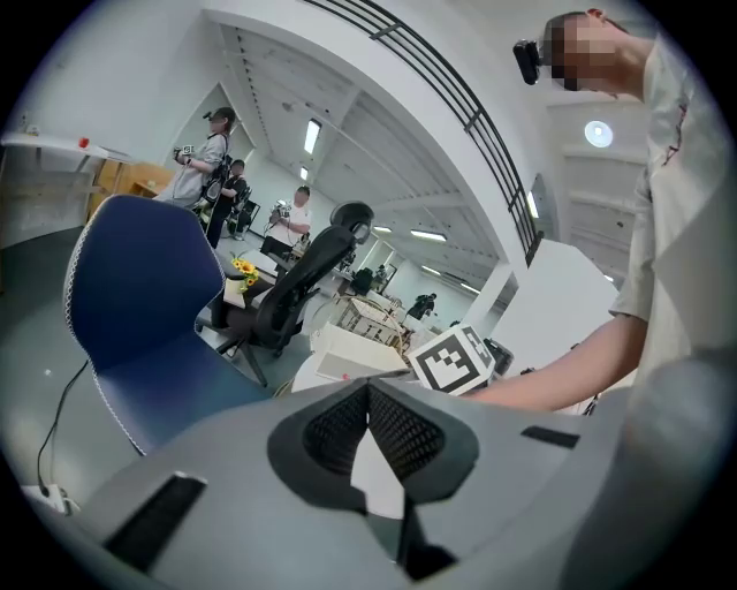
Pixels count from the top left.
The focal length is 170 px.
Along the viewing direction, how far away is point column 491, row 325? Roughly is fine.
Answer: It's about 422 centimeters away.
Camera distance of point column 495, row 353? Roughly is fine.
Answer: 230 centimeters.
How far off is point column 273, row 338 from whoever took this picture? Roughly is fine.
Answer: Approximately 73 centimeters.
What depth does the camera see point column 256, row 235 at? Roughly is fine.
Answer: It's about 469 centimeters away.
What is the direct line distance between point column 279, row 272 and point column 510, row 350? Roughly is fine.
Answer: Estimated: 391 centimeters.
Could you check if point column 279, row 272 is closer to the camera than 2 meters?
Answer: Yes
